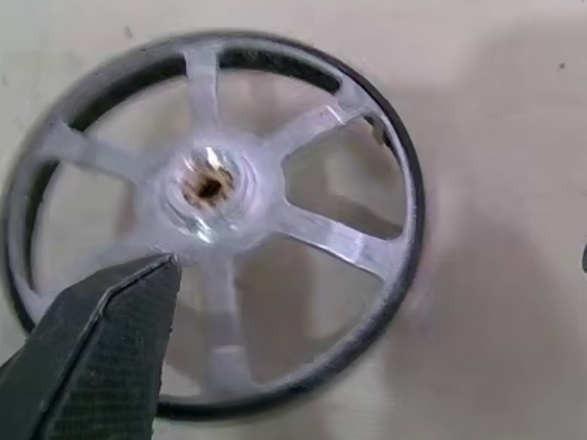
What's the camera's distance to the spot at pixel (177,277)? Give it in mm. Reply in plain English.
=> The range from the camera to the spot at pixel (177,277) is 101 mm.
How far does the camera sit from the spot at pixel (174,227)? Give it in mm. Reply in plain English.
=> The range from the camera to the spot at pixel (174,227) is 115 mm.
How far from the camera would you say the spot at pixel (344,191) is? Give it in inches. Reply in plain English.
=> In this image, the depth of the spot at pixel (344,191) is roughly 5.3 in.
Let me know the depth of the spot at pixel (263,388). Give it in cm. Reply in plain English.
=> Seen from the camera, the spot at pixel (263,388) lies at a depth of 11.1 cm.
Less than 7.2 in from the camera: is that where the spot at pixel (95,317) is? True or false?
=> true
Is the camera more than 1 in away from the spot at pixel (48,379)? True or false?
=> true
